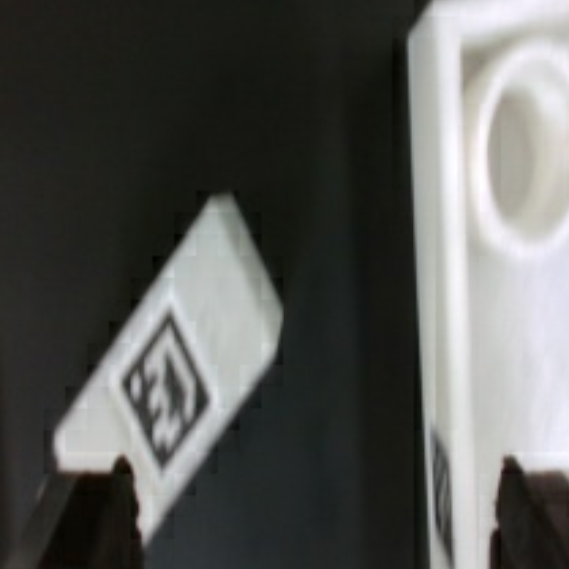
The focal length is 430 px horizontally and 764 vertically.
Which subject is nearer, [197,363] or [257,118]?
[197,363]

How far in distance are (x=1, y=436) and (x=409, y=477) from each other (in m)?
0.151

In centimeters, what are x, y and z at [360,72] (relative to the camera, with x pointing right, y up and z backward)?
(2.6, 4.1, -14.7)

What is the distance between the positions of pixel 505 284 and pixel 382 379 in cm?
4.6

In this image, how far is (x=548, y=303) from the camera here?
0.149 m

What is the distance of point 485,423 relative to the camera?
0.501ft

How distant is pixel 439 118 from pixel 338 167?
0.040 meters

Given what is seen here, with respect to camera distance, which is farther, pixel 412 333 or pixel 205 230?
pixel 412 333

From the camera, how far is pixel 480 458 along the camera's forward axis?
0.154 meters

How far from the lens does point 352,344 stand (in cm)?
15.4

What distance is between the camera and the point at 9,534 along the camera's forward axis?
0.537ft

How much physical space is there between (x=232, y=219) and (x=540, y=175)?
0.329 ft

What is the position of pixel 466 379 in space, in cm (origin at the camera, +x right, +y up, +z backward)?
(5.2, -1.5, -12.3)

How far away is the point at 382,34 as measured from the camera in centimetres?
14.5

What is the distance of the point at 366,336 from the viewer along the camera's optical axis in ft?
0.503

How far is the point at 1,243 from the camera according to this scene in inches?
6.17

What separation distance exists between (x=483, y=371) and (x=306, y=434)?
6.4 cm

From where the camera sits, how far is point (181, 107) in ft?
0.493

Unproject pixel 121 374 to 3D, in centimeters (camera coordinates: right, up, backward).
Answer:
(-4.8, -1.5, -12.8)

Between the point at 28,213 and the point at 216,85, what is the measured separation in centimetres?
7.3

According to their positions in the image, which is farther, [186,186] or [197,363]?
[186,186]
